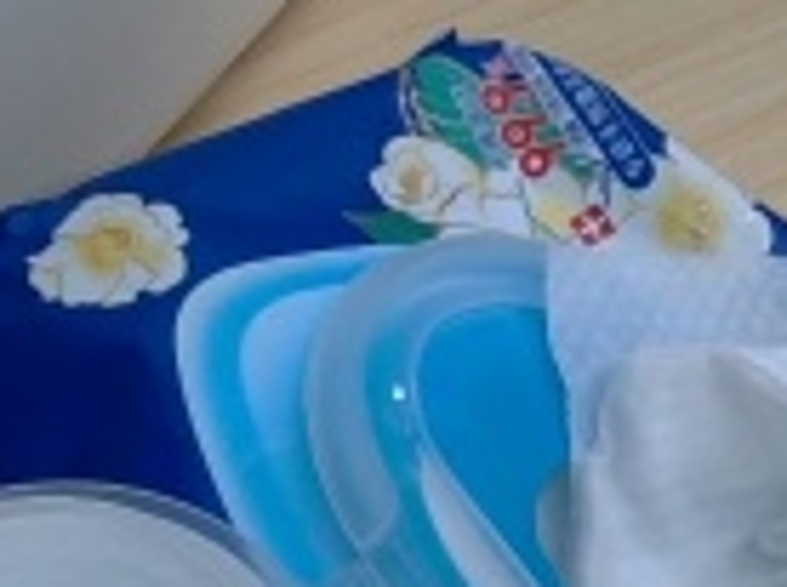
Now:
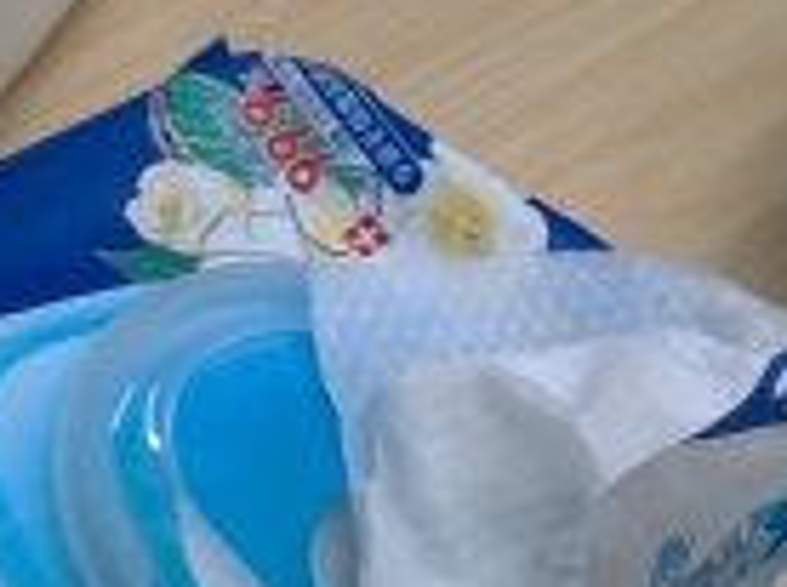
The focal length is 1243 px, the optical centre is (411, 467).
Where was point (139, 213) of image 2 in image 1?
[383, 181]
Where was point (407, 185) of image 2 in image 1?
[637, 179]
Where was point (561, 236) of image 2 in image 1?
[784, 242]
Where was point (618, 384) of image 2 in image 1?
out of view
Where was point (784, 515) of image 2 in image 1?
out of view
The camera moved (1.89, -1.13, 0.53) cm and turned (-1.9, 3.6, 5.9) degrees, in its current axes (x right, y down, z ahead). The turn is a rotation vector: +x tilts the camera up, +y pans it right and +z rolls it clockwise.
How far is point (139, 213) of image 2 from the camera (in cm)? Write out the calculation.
In image 1: (383, 181)
Lens distortion: small
Without the rotation = (383, 181) rotated by (1.9, -3.6, -5.9) degrees = (272, 145)
Shift in x = 272 - 139 = 133 px
Pixels from centre = 272 - 411 = -139 px
Depth = (focal length · move right - pixels from centre · move ahead) / shift = (1243 · 1.89 - (-139) · 0.53) / 133 = (2349.27 - (-73.67)) / 133 = 2422.94 / 133 = 18.2 cm
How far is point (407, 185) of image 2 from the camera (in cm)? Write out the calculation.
In image 1: (637, 179)
Lens distortion: small
Without the rotation = (637, 179) rotated by (1.9, -3.6, -5.9) degrees = (526, 120)
Shift in x = 526 - 407 = 119 px
Pixels from centre = 526 - 411 = 115 px
Depth = (focal length · move right - pixels from centre · move ahead) / shift = (1243 · 1.89 - 115 · 0.53) / 119 = (2349.27 - 60.95) / 119 = 2288.32 / 119 = 19.2 cm
